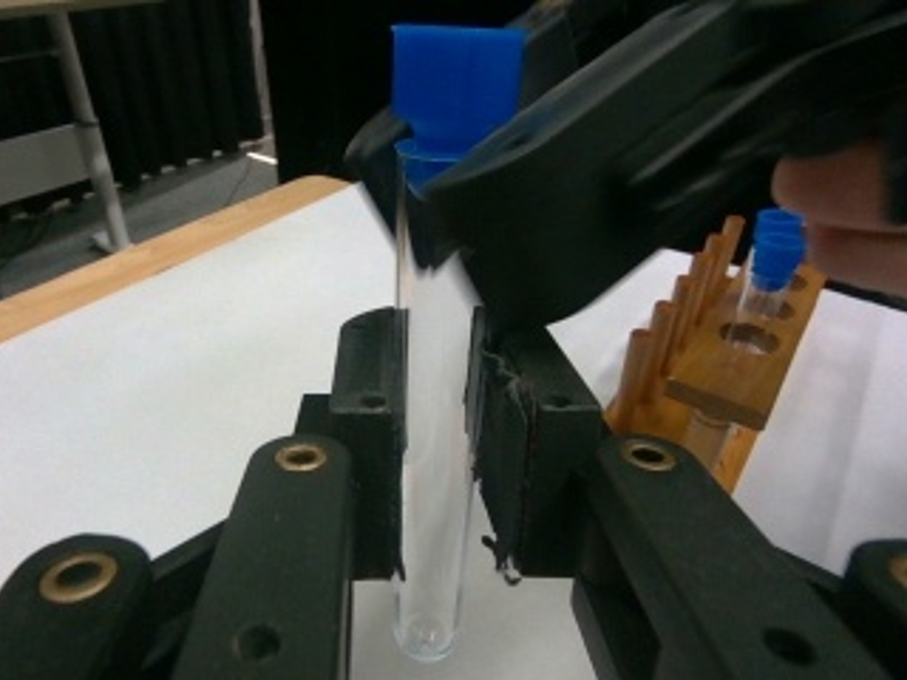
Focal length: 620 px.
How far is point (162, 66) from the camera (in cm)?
220.3
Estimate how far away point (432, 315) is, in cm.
7.5
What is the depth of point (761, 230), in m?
0.237
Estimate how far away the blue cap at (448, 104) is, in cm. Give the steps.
Real size ~ 1.3 cm
Opposite edges: (392, 104), (517, 104)
Size in pixels = 517 - 392 = 125 px
Depth = focal length * real size / size in pixels = 620 * 1.3 / 125 = 6.4 cm
